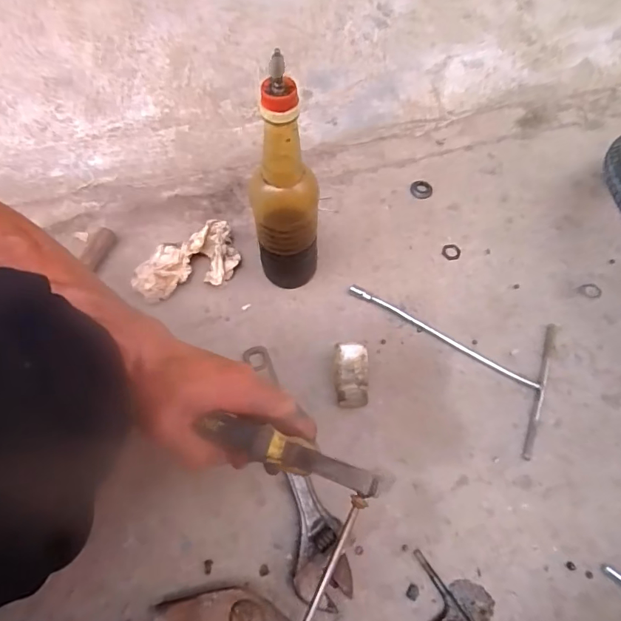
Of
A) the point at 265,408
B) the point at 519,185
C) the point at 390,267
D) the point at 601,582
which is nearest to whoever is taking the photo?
the point at 265,408

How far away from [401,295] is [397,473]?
0.23 metres

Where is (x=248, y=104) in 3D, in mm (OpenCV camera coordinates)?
(-100, -330, 719)

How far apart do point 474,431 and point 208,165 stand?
53.8 cm

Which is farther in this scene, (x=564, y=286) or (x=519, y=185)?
(x=519, y=185)

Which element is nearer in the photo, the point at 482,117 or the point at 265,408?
the point at 265,408

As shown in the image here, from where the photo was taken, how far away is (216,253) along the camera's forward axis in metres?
0.60

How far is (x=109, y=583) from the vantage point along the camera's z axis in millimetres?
467

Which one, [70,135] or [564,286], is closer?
[564,286]

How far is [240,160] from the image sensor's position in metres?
0.70

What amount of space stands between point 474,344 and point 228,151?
1.531 ft

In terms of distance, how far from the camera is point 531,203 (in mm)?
687

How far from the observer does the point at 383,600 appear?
0.45 meters

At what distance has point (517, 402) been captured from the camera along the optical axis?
54.2 cm

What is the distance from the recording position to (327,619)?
0.44 m

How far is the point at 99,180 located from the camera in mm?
686

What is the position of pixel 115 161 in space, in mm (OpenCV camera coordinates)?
(-300, -230, 692)

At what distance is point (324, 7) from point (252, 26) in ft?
0.43

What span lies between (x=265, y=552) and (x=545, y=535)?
30.2 centimetres

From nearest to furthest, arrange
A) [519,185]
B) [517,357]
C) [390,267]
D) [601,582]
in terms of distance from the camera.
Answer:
[601,582] < [517,357] < [390,267] < [519,185]

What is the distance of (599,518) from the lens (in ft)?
1.61

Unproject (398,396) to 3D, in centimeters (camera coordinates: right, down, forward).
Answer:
(10.9, 10.6, 55.1)

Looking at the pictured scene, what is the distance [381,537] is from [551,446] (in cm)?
22.6
